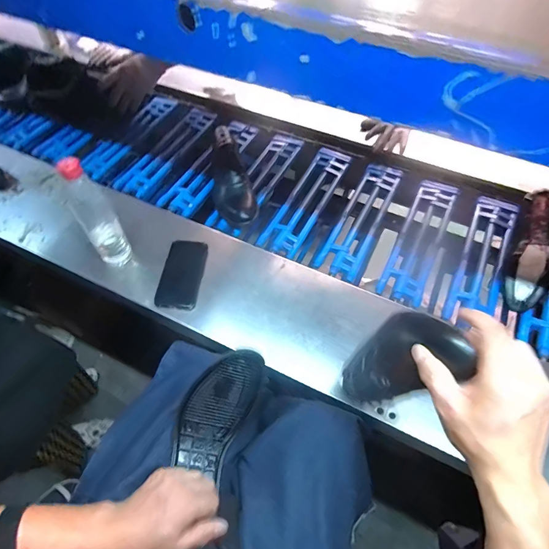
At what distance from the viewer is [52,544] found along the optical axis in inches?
12.64

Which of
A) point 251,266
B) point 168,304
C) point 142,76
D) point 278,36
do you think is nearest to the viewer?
point 278,36

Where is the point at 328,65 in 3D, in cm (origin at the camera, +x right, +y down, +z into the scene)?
(5.9, -22.9, 41.4)

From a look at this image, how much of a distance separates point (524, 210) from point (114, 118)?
1.158 meters

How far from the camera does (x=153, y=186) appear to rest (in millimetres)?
970

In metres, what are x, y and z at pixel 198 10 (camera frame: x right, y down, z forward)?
(-0.092, -0.309, 0.444)

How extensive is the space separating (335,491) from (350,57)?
0.518 meters

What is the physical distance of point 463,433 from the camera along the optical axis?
27.3cm

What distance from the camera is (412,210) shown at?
924 millimetres

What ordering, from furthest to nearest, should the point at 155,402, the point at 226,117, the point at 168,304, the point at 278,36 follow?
1. the point at 226,117
2. the point at 168,304
3. the point at 155,402
4. the point at 278,36

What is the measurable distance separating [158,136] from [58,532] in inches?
40.08

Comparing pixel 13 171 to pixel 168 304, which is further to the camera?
pixel 13 171

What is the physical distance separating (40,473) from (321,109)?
69.63 inches

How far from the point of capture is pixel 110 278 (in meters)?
0.746

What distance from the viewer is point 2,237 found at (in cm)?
78.8

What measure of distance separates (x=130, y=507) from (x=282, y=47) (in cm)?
55.7

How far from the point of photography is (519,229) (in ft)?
2.647

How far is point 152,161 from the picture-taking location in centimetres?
101.2

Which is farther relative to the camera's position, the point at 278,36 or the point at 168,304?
the point at 168,304

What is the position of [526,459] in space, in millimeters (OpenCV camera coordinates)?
(190, 141, 254)

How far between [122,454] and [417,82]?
601 mm

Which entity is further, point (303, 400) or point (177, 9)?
point (303, 400)

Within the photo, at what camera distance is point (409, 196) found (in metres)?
1.064
